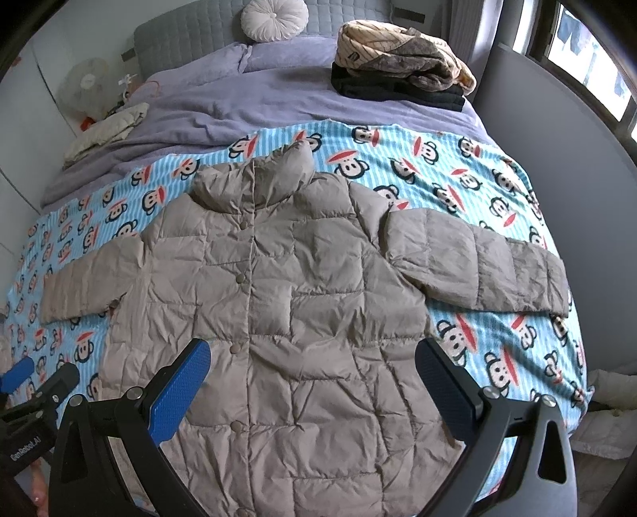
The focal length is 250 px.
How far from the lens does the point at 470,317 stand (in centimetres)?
34.7

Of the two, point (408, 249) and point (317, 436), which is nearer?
point (317, 436)

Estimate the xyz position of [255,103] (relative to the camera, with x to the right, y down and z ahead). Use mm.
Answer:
(-165, -483, 572)

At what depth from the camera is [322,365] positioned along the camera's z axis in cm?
31.2

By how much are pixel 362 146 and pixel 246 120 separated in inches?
12.55

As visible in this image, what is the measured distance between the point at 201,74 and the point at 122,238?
889mm

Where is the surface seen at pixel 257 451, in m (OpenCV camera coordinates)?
(-0.076, 0.248, 0.259)

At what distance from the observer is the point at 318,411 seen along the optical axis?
28.5 centimetres

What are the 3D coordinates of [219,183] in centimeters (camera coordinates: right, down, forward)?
(-16.9, -15.7, 40.2)

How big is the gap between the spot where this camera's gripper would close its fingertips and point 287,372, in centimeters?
21.1

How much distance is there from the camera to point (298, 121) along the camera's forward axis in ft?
1.73

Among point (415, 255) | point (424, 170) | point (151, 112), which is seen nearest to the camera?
point (415, 255)

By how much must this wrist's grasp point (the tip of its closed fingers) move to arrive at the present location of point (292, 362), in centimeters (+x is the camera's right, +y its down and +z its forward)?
(-2.9, 9.0, 18.7)

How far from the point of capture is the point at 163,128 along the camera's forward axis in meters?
0.57

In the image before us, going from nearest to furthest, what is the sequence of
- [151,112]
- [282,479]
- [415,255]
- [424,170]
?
[282,479] → [415,255] → [424,170] → [151,112]

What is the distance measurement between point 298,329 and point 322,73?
0.81 m

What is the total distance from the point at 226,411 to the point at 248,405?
0.03 m

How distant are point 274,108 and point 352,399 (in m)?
0.69

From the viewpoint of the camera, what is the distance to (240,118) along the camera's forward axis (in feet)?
1.80

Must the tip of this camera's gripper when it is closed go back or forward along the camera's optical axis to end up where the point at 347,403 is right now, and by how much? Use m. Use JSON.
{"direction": "forward", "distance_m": 0.157}

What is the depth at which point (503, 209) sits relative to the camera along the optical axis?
0.41 metres

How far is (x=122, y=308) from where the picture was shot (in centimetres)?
35.2

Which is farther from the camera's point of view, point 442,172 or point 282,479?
point 442,172

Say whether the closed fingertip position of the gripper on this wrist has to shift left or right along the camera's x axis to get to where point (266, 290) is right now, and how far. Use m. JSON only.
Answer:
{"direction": "left", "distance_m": 0.070}

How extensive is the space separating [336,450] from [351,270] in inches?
10.24

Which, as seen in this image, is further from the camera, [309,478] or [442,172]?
[442,172]

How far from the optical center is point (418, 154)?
1.576 ft
